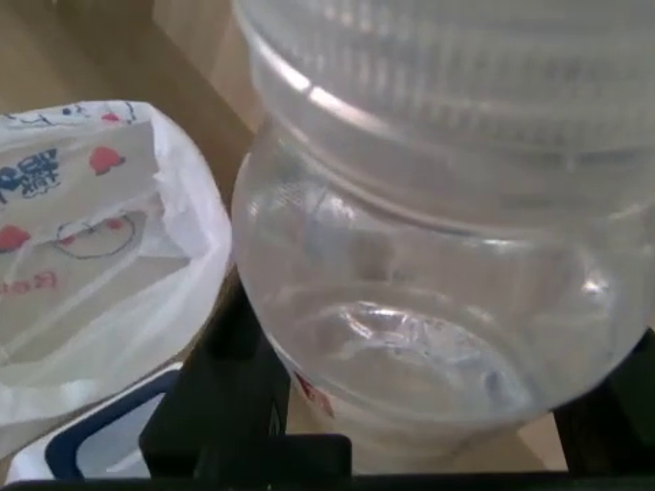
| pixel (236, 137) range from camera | 25.6 inches. |
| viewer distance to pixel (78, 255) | 16.6 inches. |
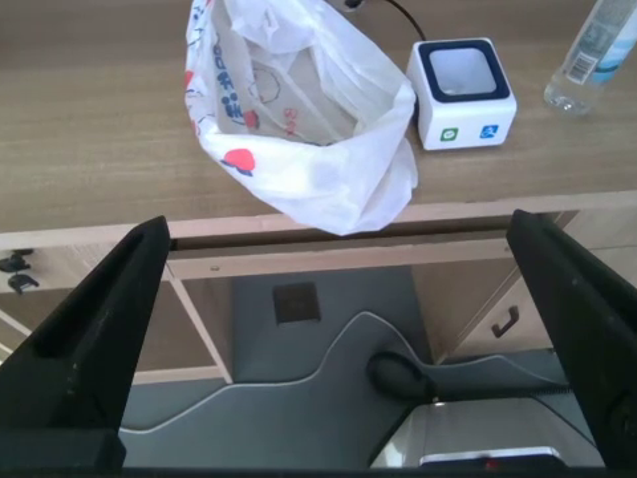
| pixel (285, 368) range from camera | 41.8 inches. |
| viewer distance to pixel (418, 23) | 25.9 inches. |
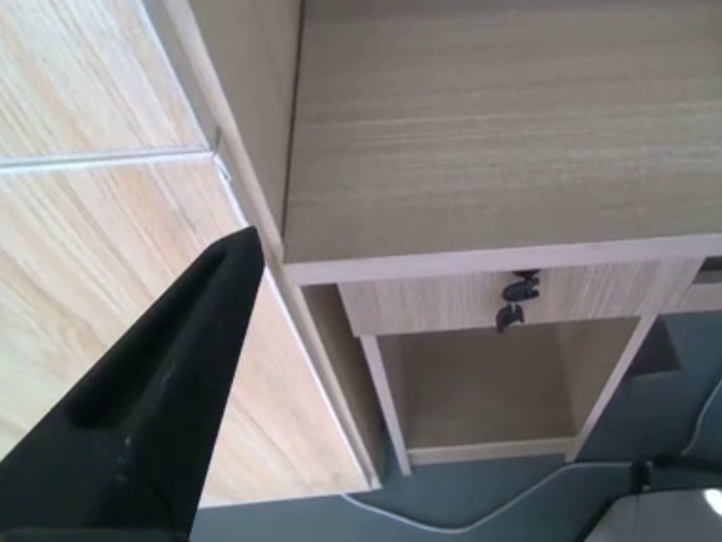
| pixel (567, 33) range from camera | 21.4 inches. |
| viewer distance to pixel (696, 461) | 38.9 inches. |
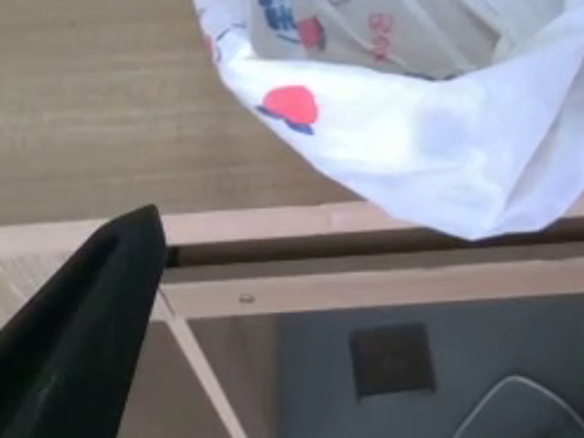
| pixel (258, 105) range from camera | 15.0 inches. |
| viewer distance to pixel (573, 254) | 20.5 inches. |
